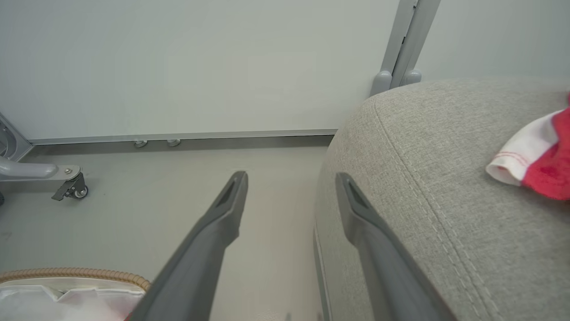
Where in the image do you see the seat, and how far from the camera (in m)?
(445, 178), 0.151 m

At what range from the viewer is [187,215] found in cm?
51.1

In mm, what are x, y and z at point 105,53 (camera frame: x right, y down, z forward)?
(-372, -220, 436)

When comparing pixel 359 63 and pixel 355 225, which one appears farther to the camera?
pixel 359 63

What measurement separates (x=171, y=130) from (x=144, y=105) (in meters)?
0.088

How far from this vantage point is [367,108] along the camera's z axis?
24.9cm

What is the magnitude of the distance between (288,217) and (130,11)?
513mm

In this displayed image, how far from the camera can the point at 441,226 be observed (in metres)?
0.137

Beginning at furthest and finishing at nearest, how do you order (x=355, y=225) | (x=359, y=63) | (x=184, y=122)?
(x=184, y=122), (x=359, y=63), (x=355, y=225)

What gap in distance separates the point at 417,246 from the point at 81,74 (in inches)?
26.34

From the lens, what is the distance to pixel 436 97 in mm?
211

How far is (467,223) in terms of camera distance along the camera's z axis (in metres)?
0.130

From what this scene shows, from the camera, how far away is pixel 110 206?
0.527 meters

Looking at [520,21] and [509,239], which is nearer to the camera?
[509,239]

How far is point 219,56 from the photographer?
0.455 metres

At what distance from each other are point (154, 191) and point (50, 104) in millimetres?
328

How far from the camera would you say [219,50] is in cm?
44.8

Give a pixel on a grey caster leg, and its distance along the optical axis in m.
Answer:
[41,171], 0.492 m

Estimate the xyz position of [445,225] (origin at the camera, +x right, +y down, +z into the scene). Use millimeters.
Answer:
(100, 40, 136)
